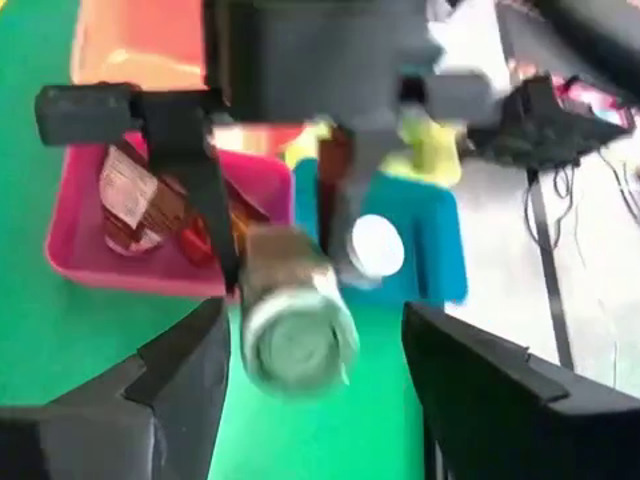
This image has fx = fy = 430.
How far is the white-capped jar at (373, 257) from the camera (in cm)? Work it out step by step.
Real size: about 6.0 cm
Edge pixels: (368, 288), (382, 216)
Apparent size = sqrt((382 - 368)^2 + (288 - 216)^2) = 73 px
Distance from the camera = focal length * real size / apparent size = 430 * 6.0 / 73 = 35.3 cm
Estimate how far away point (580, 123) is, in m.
1.654
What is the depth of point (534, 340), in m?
1.682
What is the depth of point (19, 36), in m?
0.410
